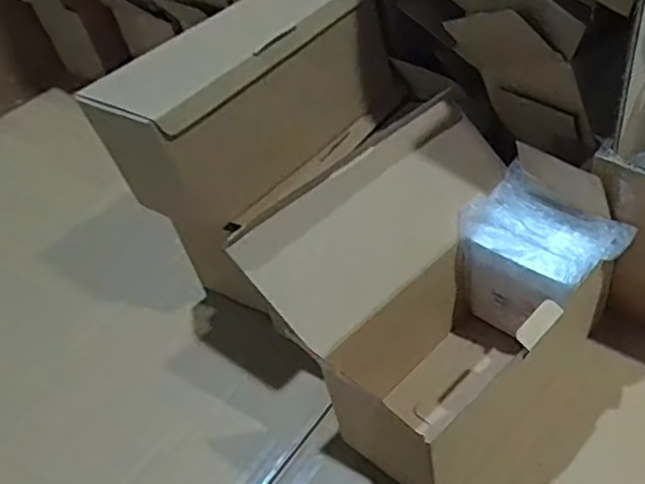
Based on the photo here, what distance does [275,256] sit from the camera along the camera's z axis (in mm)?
421

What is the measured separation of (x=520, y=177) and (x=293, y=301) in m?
0.195

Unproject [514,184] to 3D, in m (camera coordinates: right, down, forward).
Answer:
(0.144, -0.043, 0.475)

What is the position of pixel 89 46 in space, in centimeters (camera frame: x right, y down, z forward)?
(-26.6, -23.0, 86.9)

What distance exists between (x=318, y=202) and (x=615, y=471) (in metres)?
0.272

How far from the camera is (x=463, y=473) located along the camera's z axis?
433 millimetres

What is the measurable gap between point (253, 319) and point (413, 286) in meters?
0.151

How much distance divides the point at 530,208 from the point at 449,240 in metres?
0.064

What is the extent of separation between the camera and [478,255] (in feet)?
1.540

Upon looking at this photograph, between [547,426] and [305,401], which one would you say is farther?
[305,401]

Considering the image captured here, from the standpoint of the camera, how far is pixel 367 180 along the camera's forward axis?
17.84 inches

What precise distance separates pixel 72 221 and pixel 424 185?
15.64 inches

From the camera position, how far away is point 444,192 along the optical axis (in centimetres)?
47.1

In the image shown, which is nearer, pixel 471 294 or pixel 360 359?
pixel 360 359

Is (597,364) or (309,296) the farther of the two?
(597,364)

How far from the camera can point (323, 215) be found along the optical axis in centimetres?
43.9

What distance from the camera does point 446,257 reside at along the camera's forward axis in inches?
18.17

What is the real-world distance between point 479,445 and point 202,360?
23.3 cm

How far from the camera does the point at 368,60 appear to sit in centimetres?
55.1

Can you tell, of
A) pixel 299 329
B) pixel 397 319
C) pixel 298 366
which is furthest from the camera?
pixel 298 366

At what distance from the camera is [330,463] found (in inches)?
18.21

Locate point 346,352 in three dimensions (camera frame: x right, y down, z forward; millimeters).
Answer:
(18, 73, 430)

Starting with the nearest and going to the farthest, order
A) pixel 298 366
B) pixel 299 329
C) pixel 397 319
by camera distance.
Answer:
pixel 299 329, pixel 397 319, pixel 298 366
